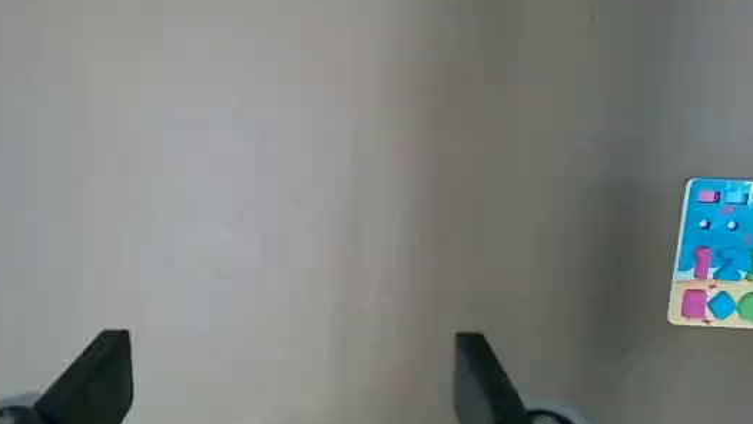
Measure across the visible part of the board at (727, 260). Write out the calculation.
True size ≈ 17.9 cm
Edge pixels: (724, 327), (731, 180)
Apparent size = √((731 - 724)² + (327 - 180)²) = 147 px
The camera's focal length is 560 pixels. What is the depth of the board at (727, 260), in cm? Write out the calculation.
Depth = focal length × true size / apparent size = 560 × 17.9 / 147 = 68.2 cm
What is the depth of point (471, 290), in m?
0.659
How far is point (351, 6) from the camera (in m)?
0.613
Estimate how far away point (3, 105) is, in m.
0.633
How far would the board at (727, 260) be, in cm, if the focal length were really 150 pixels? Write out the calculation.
Depth = focal length × true size / apparent size = 150 × 17.9 / 147 = 18.3 cm
